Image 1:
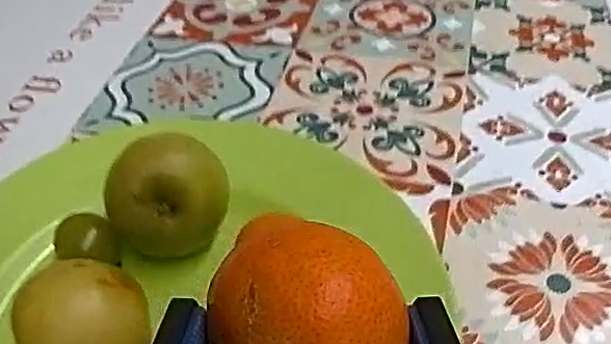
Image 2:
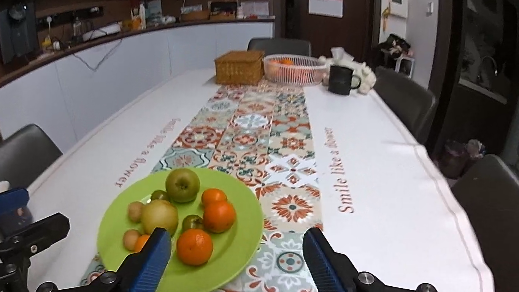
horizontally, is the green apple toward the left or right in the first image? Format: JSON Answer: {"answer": "left"}
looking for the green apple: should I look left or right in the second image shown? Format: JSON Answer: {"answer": "left"}
